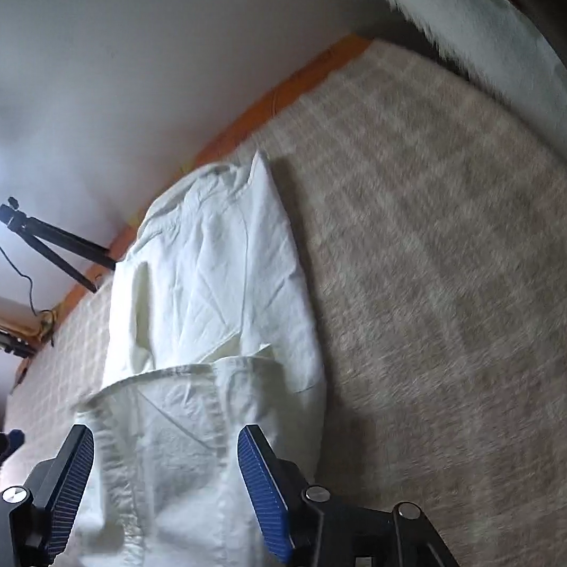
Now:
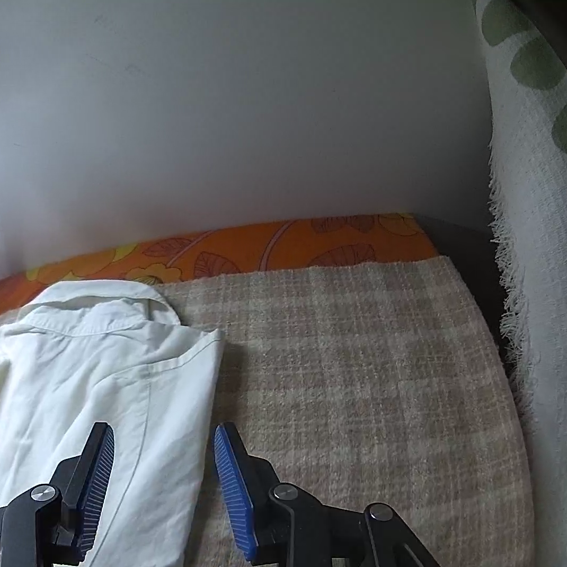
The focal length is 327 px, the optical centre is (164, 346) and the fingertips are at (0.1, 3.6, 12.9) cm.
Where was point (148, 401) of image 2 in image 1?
[241, 211]
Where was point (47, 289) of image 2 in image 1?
[149, 209]
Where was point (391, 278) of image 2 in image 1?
[350, 72]
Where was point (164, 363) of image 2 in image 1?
[240, 190]
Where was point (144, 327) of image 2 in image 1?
[219, 181]
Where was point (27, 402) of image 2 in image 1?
[169, 268]
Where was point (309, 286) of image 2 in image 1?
[304, 107]
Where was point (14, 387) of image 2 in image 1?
[155, 270]
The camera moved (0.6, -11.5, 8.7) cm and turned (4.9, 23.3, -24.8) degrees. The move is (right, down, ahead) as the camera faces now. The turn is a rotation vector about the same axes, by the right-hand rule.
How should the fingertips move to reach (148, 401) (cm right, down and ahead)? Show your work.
In image 1: (241, 211)
Lens distortion: too large to triangulate
Depth by eye ≈ 20.2 cm
Right of the camera ≈ -1.1 cm
Down from the camera ≈ 3.5 cm
Offset = (right, down, depth) - fingertips = (-1.1, 3.5, 20.2) - (0.1, 3.6, 12.9) = (-1.2, -0.1, 7.3) cm
Between the fingers? no
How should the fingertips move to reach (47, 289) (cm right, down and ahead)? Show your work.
In image 1: (149, 209)
Lens distortion: too large to triangulate
Depth by eye ≈ 29.5 cm
Right of the camera ≈ -11.2 cm
Down from the camera ≈ -5.4 cm
Offset = (right, down, depth) - fingertips = (-11.2, -5.4, 29.5) - (0.1, 3.6, 12.9) = (-11.3, -9.0, 16.6) cm
Between the fingers? no
